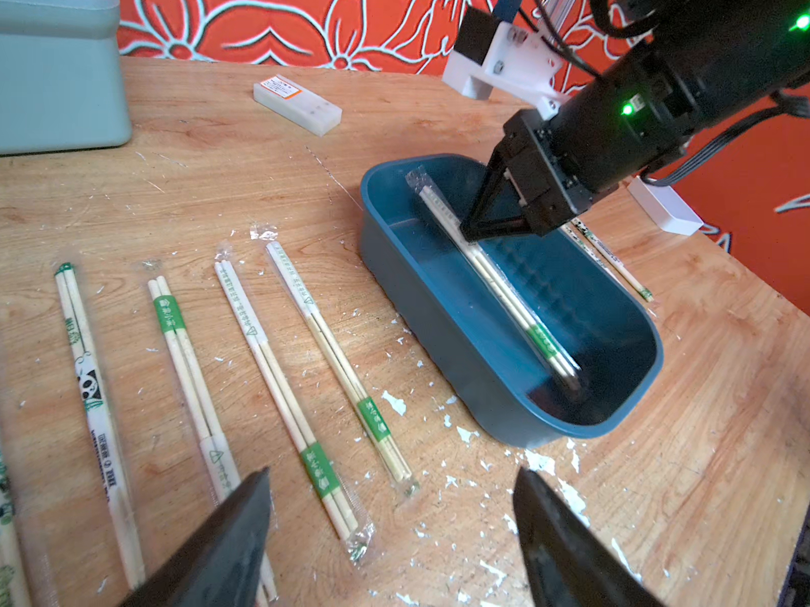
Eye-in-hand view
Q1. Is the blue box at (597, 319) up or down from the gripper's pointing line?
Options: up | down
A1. down

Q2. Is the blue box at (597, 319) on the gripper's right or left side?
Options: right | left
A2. right

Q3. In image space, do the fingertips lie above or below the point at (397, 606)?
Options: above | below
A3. above

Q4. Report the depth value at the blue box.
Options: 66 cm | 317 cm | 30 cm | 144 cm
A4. 30 cm

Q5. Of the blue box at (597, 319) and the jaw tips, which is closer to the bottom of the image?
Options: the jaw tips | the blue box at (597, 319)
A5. the jaw tips

